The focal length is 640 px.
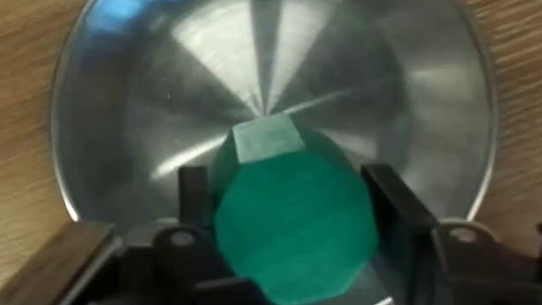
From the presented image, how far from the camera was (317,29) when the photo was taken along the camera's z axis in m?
0.207

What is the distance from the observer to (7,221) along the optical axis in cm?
23.2

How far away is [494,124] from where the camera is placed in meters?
0.196

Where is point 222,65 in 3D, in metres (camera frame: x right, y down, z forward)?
(-0.016, -0.029, 0.212)

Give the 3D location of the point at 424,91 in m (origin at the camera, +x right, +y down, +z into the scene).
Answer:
(0.047, -0.019, 0.208)

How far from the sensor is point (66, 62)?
0.646ft

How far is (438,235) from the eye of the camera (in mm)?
136

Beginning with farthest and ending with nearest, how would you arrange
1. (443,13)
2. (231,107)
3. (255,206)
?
(231,107) → (443,13) → (255,206)

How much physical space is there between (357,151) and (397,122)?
0.016 metres

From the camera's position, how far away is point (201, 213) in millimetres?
140

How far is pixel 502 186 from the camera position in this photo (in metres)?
0.230

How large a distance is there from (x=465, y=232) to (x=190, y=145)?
0.109 meters

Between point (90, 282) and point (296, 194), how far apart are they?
53mm

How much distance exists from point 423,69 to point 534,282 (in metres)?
0.093

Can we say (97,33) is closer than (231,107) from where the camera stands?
Yes

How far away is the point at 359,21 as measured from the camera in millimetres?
205

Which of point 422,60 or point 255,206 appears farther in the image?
point 422,60

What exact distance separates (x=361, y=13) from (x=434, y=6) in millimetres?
23

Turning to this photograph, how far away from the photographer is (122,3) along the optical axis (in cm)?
19.3

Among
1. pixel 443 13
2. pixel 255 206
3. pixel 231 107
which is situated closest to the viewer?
pixel 255 206

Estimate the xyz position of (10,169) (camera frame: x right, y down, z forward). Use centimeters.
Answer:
(-9.6, 0.6, 22.6)

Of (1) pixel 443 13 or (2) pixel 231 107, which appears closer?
(1) pixel 443 13

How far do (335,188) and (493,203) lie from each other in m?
0.106
